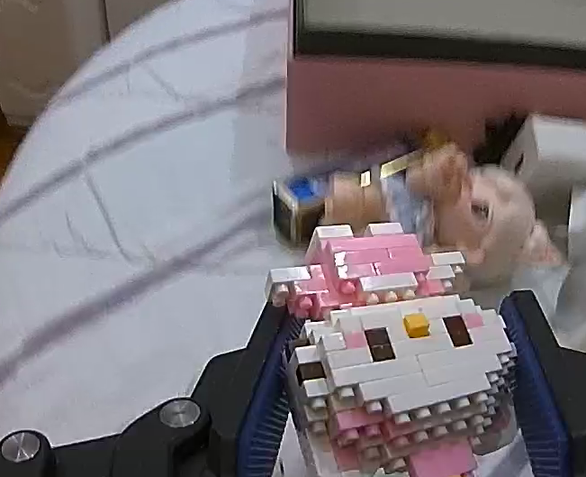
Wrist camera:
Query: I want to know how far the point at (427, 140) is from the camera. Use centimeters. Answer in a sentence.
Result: From the viewpoint of this photo, the point at (427, 140) is 22.7 centimeters away.
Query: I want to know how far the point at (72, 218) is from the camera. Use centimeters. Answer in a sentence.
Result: From the viewpoint of this photo, the point at (72, 218) is 20.7 centimeters away.
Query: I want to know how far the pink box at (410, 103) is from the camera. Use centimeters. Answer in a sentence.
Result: From the viewpoint of this photo, the pink box at (410, 103) is 22.3 centimeters away.
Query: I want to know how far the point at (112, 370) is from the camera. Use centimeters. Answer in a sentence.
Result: From the viewpoint of this photo, the point at (112, 370) is 16.7 centimeters away.
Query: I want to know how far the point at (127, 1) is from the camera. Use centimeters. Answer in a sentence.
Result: From the viewpoint of this photo, the point at (127, 1) is 118.8 centimeters away.
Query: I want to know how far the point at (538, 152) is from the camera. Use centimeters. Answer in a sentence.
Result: From the viewpoint of this photo, the point at (538, 152) is 19.4 centimeters away.
